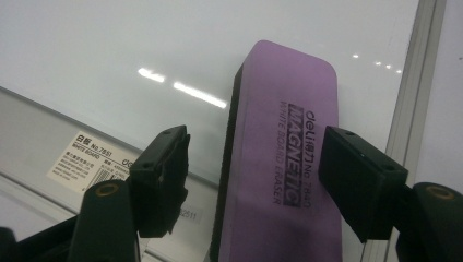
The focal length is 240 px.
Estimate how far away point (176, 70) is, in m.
0.17
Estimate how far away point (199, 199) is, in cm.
13.2
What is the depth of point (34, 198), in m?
0.13
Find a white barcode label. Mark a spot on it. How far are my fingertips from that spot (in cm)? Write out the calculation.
Where the fingertips would meet: pixel (249, 144), depth ~ 11.2 cm
White barcode label: pixel (90, 156), depth ~ 13.8 cm
Forward = object depth - fingertip depth = 13.8 - 11.2 = 2.6 cm
Right of the fingertips ~ -9.1 cm
Down from the fingertips ~ 0.9 cm
Distance = sqrt(forward**2 + right**2 + down**2) = sqrt(2.6**2 + (-9.1)**2 + 0.9**2) = 9.5 cm
